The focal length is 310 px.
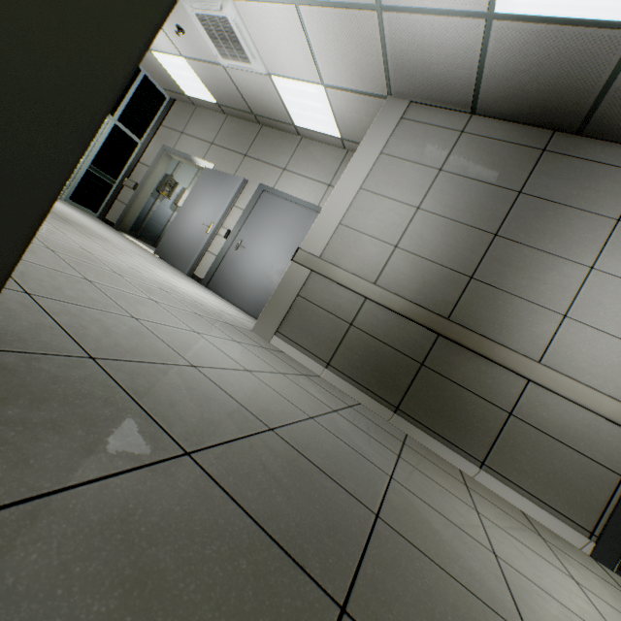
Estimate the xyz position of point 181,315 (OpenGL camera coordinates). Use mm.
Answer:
(-990, -41, -2391)

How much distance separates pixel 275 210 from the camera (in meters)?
5.56

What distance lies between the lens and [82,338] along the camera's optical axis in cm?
114

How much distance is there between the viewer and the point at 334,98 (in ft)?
14.2

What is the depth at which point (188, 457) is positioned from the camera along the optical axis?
2.71ft

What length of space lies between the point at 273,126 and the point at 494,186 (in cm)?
442

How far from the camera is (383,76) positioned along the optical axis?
3.54 metres

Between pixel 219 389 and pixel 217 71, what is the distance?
5.94 m

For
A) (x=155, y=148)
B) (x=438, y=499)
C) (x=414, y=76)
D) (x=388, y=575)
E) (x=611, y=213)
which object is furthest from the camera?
(x=155, y=148)

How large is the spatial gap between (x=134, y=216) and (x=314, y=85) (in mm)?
4973

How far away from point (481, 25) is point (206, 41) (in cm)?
395

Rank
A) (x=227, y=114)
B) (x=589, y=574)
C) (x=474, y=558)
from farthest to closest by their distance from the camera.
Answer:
(x=227, y=114) → (x=589, y=574) → (x=474, y=558)

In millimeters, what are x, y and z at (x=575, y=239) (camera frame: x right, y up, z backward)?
(2405, 646, -2814)

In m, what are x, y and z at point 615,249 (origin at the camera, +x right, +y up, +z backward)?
(2.65, 0.53, -2.70)

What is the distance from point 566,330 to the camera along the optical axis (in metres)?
2.69

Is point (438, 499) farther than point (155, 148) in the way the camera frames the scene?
No

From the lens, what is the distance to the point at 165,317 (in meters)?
2.06

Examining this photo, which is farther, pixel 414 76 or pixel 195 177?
pixel 195 177

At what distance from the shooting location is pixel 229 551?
62 centimetres

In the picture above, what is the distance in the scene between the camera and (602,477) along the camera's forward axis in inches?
94.7

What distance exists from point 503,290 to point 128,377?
10.2 ft

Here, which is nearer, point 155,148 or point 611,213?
point 611,213

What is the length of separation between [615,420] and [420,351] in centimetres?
151
